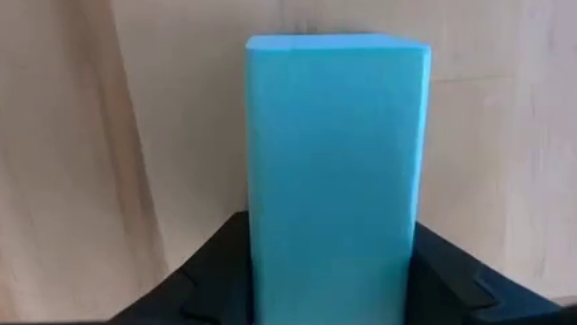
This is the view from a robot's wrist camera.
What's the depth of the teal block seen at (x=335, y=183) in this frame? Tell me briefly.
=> The teal block seen at (x=335, y=183) lies at roughly 0.074 metres from the camera.
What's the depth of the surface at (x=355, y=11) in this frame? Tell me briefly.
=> The surface at (x=355, y=11) lies at roughly 0.093 metres from the camera.
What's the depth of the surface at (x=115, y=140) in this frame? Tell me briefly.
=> The surface at (x=115, y=140) lies at roughly 0.100 metres from the camera.
